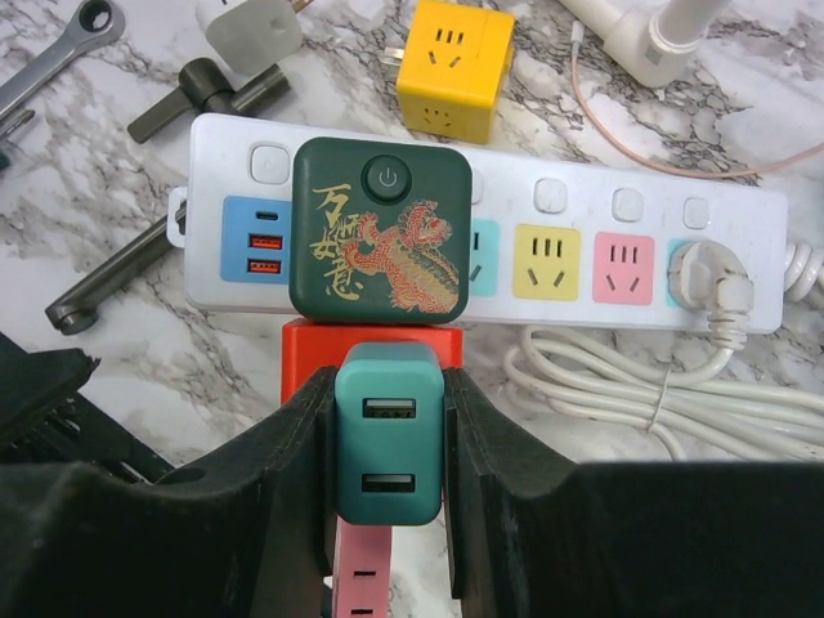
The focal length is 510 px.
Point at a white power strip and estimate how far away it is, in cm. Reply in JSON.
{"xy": [576, 241], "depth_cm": 21.6}
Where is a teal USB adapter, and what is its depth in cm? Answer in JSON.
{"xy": [388, 383], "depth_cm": 11.8}
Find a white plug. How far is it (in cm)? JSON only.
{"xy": [252, 32], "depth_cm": 32.7}
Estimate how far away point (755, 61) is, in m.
0.333
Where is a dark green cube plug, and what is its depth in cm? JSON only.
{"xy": [381, 215], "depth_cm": 15.3}
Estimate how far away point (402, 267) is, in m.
0.153
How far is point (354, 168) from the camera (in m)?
0.153
